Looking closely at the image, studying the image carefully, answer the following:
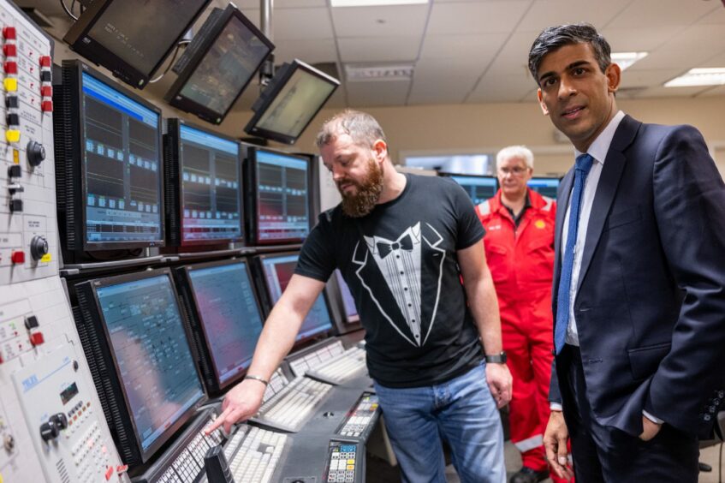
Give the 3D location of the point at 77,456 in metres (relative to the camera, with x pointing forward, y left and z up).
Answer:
(0.72, 0.41, -0.31)

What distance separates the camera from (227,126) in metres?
6.62

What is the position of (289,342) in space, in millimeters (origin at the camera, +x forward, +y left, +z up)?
(1355, 200, -279)

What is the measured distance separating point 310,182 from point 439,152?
4.69 m

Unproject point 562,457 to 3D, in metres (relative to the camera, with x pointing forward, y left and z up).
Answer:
(1.23, -0.50, -0.54)

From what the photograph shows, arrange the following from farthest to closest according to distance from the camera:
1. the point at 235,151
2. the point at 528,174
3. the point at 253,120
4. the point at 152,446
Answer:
the point at 528,174
the point at 253,120
the point at 235,151
the point at 152,446

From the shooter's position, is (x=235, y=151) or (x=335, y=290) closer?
(x=235, y=151)

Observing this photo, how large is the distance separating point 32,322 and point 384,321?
35.1 inches

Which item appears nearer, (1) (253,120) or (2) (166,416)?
(2) (166,416)

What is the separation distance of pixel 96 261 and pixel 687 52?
222 inches

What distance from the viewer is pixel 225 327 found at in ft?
4.90

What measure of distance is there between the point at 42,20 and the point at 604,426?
335 centimetres

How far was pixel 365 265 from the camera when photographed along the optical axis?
143 centimetres

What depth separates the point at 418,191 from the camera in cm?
146

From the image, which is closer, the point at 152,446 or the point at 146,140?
the point at 152,446

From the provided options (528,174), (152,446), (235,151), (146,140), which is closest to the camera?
(152,446)

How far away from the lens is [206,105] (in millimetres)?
1753

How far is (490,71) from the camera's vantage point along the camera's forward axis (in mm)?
5289

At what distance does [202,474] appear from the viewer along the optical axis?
1.05 metres

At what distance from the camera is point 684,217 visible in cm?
86

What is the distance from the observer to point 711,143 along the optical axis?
6.47 m

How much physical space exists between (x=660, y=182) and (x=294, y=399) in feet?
3.86

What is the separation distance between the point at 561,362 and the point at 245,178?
1.27 m
